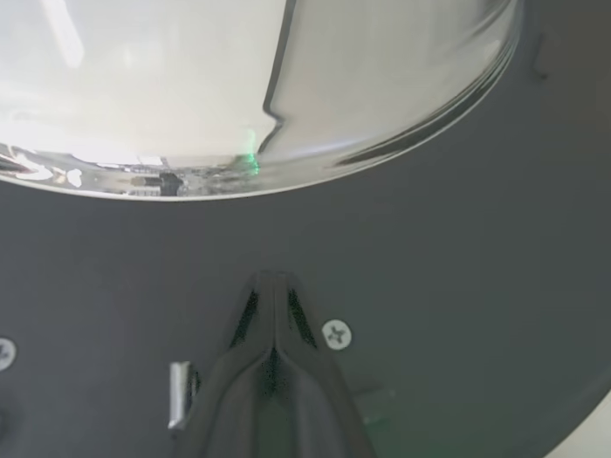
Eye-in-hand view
Operator: Give the depth of the surface at (435, 242) relative to the camera.
Robot: Estimated at 12.8 centimeters.
Operator: i need the depth for the surface at (408, 304)
Robot: Roughly 12.0 centimeters.
Operator: The surface at (483, 321) is how far from the camera?
Robot: It's about 12.0 centimeters away.
Operator: Is distance camera to the surface at (497, 267) smaller than 20 centimeters? Write 1 for yes and 0 for no.
Robot: 1
Operator: Can you tell me which is farther away, the surface at (94, 278) or the surface at (550, 129)?
Robot: Looks like the surface at (550, 129).
Operator: what is distance of the surface at (499, 306) to the camera
Robot: It's 12.2 centimeters away.
